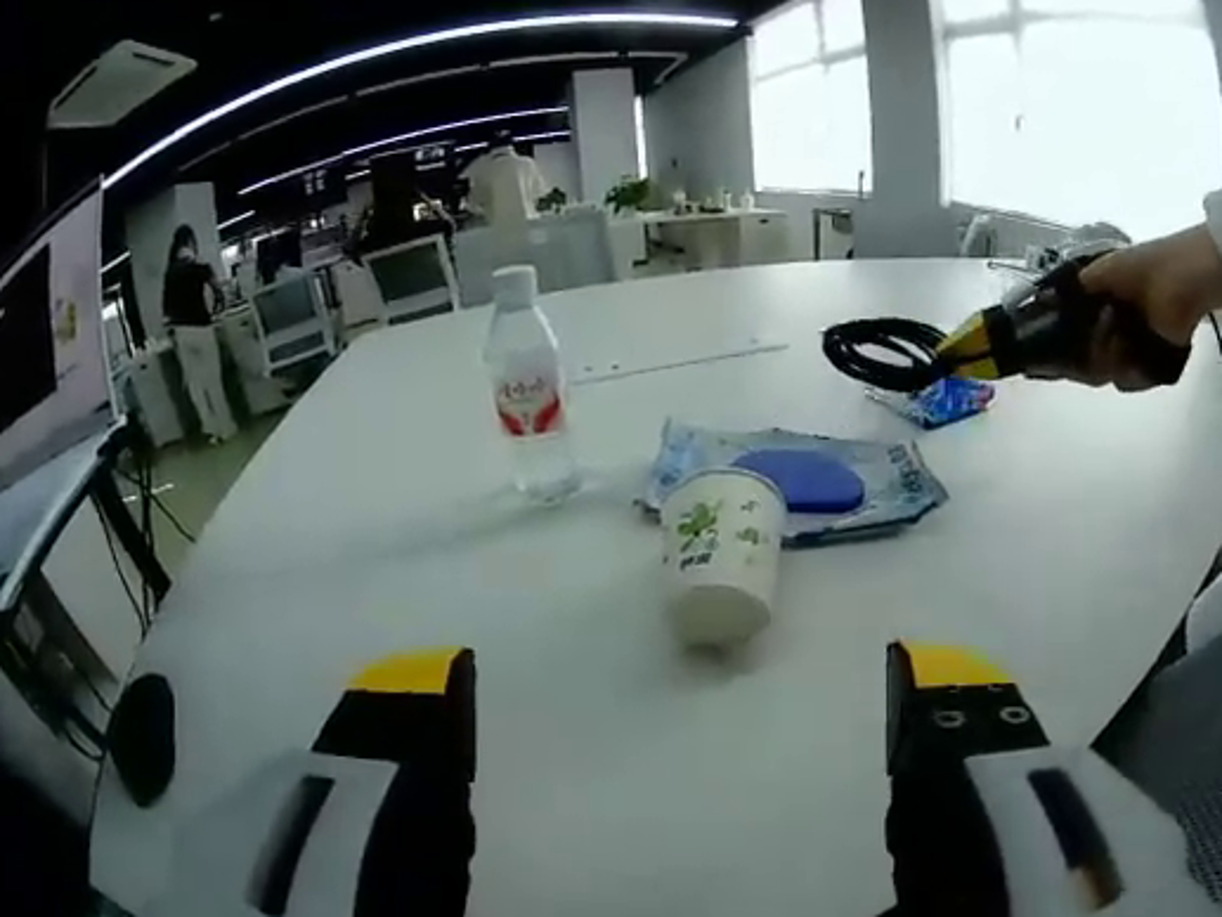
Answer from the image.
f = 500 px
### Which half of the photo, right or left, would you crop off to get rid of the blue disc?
right

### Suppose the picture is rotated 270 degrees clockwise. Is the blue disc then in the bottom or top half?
top

